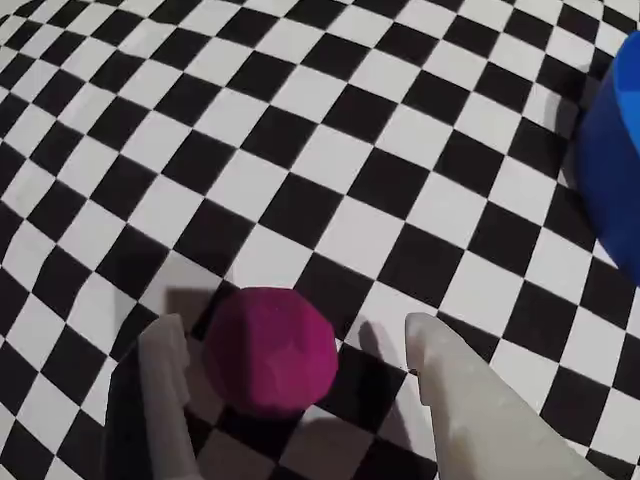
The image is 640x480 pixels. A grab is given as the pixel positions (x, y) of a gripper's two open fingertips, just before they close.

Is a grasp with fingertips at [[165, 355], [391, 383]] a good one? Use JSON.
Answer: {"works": true}

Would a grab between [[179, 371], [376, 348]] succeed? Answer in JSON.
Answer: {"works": true}

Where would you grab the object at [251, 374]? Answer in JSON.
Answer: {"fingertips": [[194, 419], [358, 302]]}

